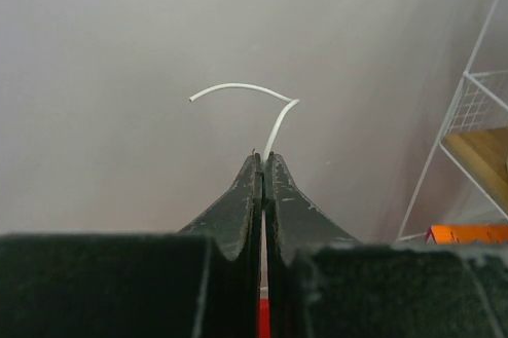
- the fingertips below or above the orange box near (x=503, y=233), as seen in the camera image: above
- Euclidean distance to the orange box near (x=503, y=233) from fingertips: 16.0 inches
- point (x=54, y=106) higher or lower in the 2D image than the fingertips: higher
